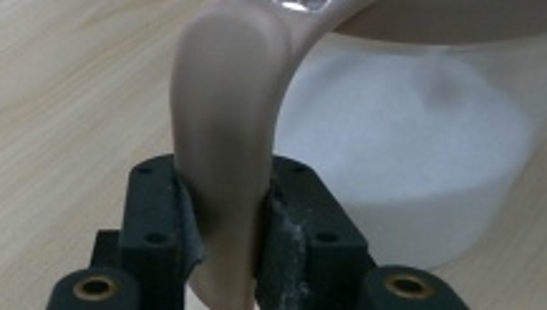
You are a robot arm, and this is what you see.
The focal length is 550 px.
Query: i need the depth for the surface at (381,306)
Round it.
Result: Close to 0.07 meters.
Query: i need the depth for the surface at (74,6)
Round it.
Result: Close to 0.24 meters.
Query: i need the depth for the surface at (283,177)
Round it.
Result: Close to 0.09 meters.
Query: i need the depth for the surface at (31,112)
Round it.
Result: Close to 0.19 meters.
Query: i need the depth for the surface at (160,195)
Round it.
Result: Close to 0.08 meters.
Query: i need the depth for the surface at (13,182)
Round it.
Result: Close to 0.17 meters.
